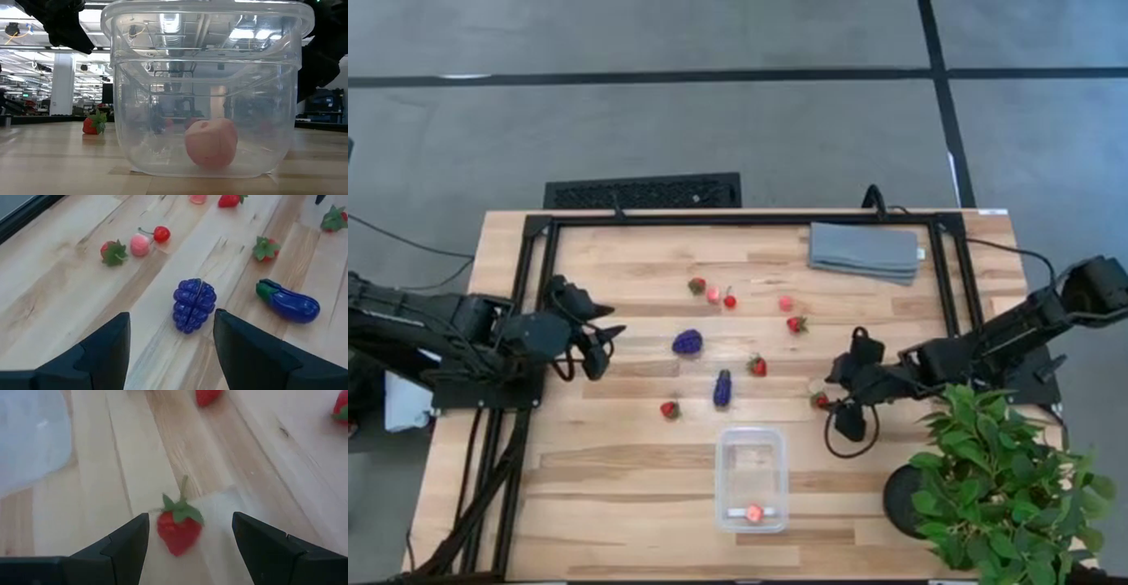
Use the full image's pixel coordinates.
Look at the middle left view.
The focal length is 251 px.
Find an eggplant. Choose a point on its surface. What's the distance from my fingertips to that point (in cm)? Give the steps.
Where the fingertips would meet: at (170, 322), depth ≈ 11.0 cm
Eggplant: at (288, 301), depth ≈ 29.7 cm
Forward = object depth - fingertip depth = 29.7 - 11.0 = 18.7 cm
Right of the fingertips ≈ 15.8 cm
Down from the fingertips ≈ 0.8 cm
Distance = sqrt(forward^2 + right^2 + down^2) = sqrt(18.7^2 + 15.8^2 + 0.8^2) = 24.5 cm
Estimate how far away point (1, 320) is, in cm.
30.7
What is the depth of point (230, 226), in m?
0.403
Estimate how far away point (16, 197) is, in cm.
171.7
